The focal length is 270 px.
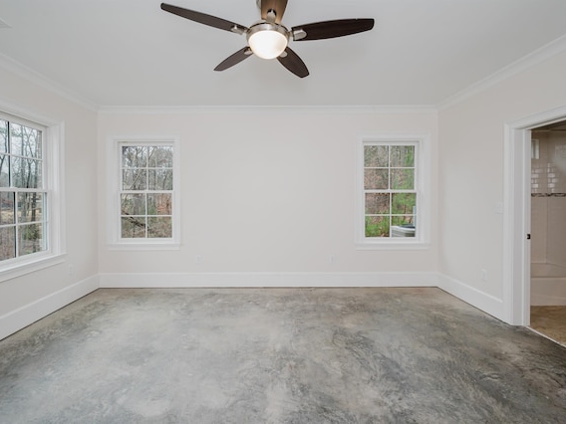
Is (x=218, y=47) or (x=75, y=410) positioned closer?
(x=75, y=410)

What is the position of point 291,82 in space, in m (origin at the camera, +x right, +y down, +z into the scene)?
(0.10, -1.48, 3.10)

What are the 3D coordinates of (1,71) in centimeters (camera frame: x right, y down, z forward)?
(-267, -134, 268)

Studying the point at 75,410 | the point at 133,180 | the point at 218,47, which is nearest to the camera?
the point at 75,410

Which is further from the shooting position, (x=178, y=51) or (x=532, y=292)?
(x=532, y=292)

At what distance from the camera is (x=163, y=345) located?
249cm

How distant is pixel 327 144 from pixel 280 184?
0.91 meters

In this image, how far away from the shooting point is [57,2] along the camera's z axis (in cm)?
195

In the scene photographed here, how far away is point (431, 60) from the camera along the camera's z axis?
260 cm

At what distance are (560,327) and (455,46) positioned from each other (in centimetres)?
294

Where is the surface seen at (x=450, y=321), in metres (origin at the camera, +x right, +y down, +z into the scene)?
(1.80, 1.17, 2.84)

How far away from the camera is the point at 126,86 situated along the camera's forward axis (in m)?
3.29

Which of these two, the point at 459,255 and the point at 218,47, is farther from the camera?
the point at 459,255

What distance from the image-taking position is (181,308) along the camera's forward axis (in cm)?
333

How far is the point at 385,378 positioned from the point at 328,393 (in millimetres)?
460

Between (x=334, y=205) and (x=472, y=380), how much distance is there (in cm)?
256

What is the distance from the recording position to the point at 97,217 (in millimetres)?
4068

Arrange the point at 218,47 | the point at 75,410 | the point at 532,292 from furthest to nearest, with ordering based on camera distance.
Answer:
1. the point at 532,292
2. the point at 218,47
3. the point at 75,410

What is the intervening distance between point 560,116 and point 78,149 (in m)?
5.32

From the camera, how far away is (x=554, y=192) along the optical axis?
3.67 m

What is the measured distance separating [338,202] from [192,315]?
2.43m

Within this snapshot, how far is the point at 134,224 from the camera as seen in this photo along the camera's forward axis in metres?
4.19

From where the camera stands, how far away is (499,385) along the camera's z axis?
1847mm
